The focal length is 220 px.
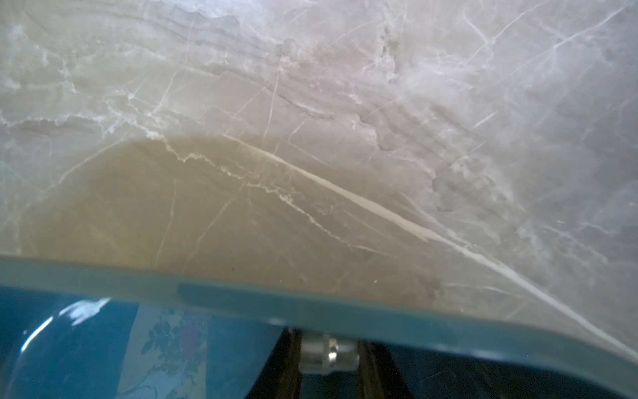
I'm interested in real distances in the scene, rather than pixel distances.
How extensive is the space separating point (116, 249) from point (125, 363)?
0.174 ft

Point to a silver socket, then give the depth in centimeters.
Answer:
(327, 352), 7.7 centimeters

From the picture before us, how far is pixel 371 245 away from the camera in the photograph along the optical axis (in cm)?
11.0

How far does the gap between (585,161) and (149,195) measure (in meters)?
0.229

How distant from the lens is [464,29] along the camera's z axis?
13.4 centimetres

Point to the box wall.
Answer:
[241,300]

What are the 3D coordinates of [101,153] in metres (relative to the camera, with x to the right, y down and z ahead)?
(-0.132, -0.026, 0.133)

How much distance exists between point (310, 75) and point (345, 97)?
0.026 meters

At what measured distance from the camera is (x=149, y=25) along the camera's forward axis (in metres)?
0.153

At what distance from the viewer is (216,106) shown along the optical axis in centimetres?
13.4

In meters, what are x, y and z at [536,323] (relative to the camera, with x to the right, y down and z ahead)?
(0.093, 0.050, 0.098)

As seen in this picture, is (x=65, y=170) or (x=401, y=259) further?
(x=65, y=170)

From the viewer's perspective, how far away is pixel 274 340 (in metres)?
0.098

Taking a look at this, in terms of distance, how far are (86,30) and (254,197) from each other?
0.173m

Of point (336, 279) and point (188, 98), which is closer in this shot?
point (336, 279)

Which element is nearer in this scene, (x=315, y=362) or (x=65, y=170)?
(x=315, y=362)

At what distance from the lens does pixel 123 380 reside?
0.320 feet

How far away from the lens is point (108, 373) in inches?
3.88

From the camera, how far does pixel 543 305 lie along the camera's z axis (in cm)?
9.9
